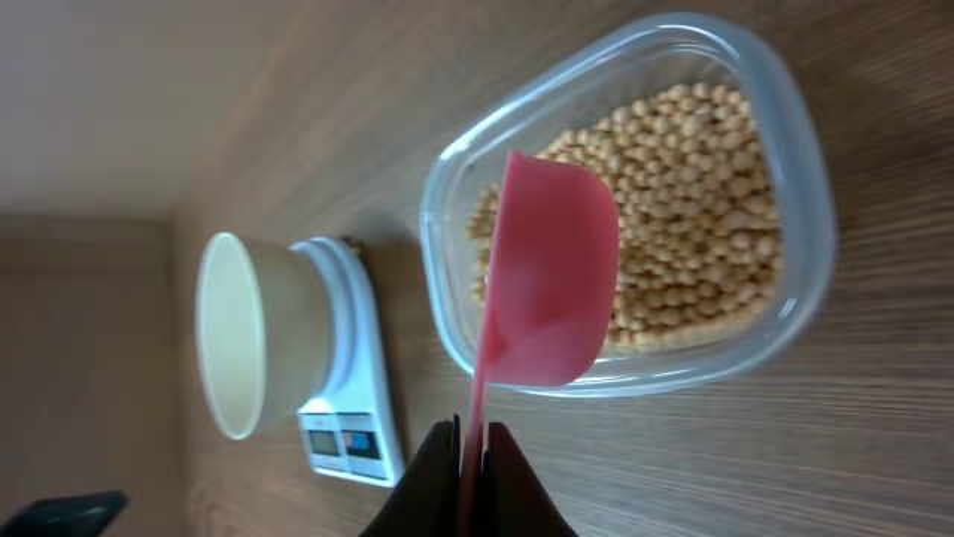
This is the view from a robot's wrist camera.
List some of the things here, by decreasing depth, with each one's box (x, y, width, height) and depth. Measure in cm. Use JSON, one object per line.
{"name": "white kitchen scale", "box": [292, 237, 112, 251], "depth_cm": 41.6}
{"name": "white cup", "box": [195, 233, 137, 206], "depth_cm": 33.1}
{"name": "beige chickpea", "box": [680, 115, 27, 24], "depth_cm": 17.6}
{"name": "beige chickpea", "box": [721, 131, 23, 20], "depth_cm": 16.9}
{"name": "beige chickpea", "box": [727, 176, 26, 22], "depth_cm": 16.6}
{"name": "clear plastic container", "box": [420, 13, 416, 384], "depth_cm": 16.1}
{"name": "beige chickpea", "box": [756, 236, 21, 22], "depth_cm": 16.1}

